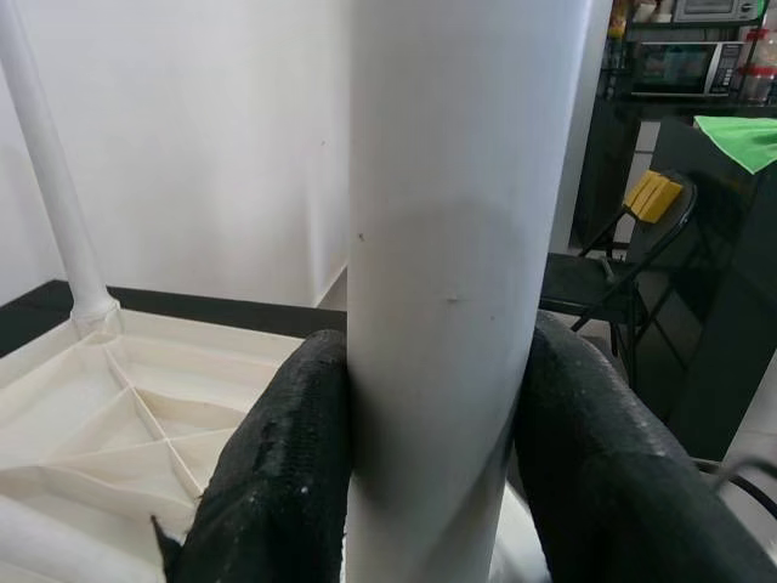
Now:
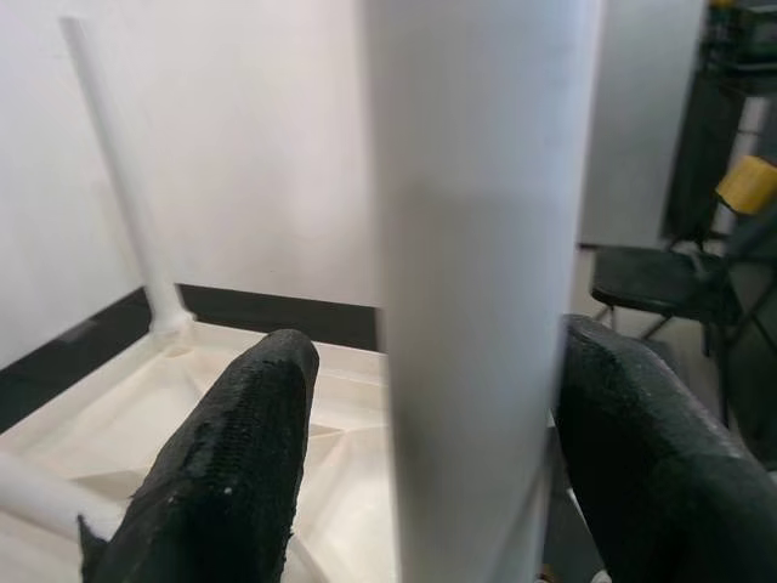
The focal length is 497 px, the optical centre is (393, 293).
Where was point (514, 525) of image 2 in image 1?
moved
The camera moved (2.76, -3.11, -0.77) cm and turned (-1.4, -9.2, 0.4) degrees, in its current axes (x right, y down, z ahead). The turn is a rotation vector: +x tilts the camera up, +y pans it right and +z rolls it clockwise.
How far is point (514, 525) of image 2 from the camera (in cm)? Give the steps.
Same point in image 1: it moved, so can't triangulate
Depth ≈ 8.5 cm
